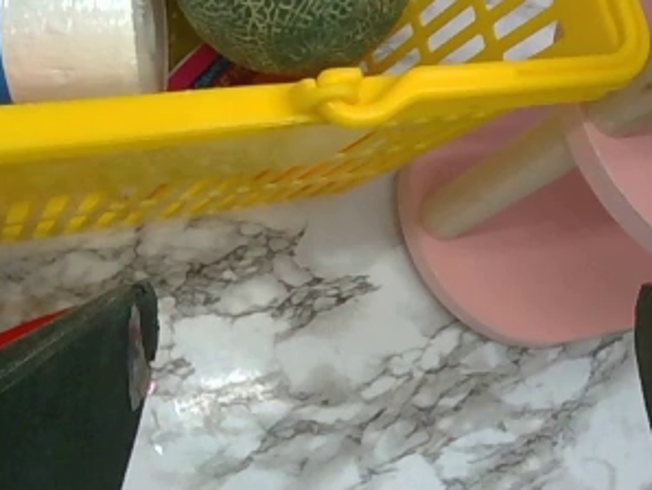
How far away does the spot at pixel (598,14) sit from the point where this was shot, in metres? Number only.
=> 0.339
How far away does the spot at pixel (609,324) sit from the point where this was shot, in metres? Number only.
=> 0.556
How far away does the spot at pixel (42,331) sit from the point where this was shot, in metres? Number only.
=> 0.124
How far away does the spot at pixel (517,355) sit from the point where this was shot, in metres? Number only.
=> 0.555
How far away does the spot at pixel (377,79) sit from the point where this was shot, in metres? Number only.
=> 0.279
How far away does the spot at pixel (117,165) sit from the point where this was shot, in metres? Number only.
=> 0.323
